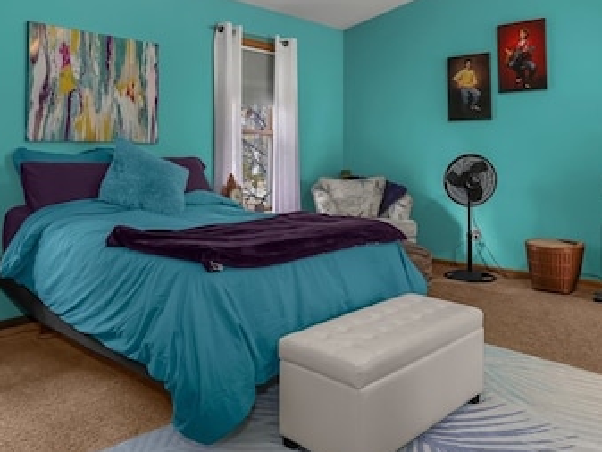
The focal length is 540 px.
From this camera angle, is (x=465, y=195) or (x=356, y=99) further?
(x=356, y=99)

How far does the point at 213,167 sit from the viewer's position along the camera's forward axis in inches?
182

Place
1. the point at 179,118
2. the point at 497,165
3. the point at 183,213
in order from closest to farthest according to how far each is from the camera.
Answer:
the point at 183,213 < the point at 179,118 < the point at 497,165

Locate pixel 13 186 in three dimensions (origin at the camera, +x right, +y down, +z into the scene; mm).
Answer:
(-1884, -258, 3377)

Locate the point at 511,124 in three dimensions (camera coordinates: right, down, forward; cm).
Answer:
(188, -94, 498)

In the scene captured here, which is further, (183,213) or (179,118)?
(179,118)

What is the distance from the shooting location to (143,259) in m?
2.22

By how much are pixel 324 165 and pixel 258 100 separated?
1.15 metres

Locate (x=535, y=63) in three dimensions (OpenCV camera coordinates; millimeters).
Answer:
(2017, -1427, 4761)

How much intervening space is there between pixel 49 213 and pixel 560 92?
4154 millimetres

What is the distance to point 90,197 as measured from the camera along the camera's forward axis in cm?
337

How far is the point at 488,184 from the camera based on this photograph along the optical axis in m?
4.51

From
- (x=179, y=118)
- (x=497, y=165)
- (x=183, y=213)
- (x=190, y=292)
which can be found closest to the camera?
(x=190, y=292)

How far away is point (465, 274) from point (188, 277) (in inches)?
137

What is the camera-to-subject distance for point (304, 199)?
5.73m

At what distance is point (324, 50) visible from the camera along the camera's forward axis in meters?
5.77

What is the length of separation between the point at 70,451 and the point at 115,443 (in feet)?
0.53

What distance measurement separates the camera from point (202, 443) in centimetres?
204

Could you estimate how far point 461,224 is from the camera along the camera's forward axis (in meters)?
5.34

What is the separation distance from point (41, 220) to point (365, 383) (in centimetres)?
207

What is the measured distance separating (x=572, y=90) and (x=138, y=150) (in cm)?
360

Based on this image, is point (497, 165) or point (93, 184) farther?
point (497, 165)

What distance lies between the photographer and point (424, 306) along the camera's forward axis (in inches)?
93.8
